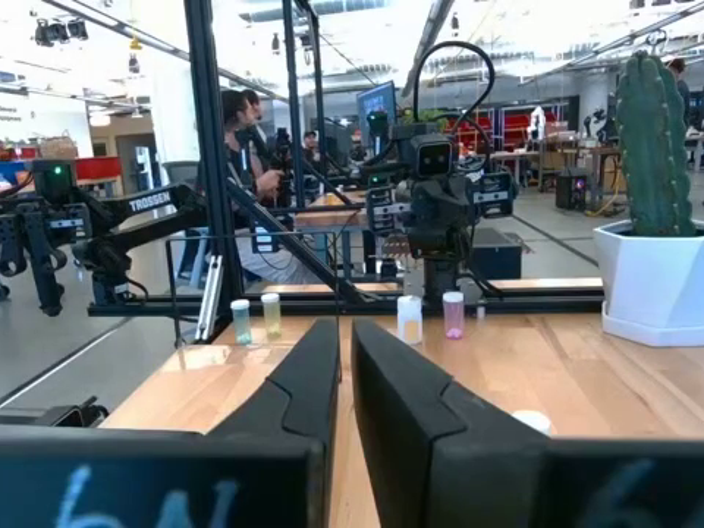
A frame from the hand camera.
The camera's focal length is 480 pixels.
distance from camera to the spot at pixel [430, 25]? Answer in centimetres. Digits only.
463.2
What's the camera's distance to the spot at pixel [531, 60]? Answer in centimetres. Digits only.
496.0
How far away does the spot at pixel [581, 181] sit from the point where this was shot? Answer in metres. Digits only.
5.245
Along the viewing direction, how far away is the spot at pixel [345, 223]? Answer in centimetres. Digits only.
228.6
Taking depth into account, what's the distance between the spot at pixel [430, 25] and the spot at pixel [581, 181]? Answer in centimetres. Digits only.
227.1
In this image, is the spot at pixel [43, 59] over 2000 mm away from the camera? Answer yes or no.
yes
